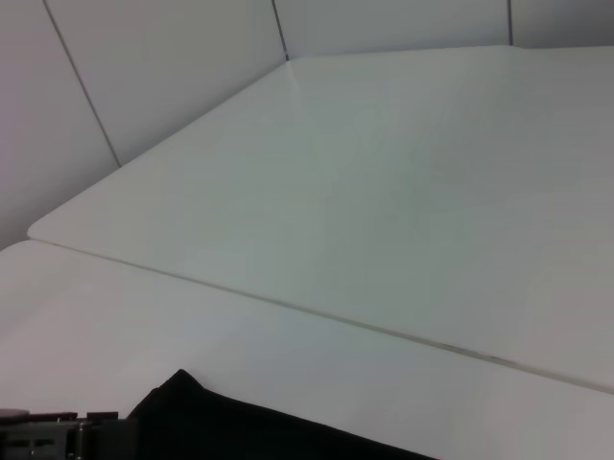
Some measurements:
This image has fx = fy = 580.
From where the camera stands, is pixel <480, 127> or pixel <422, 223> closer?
Pixel <422, 223>

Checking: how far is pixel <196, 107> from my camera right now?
0.958 metres

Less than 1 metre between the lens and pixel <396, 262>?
Yes

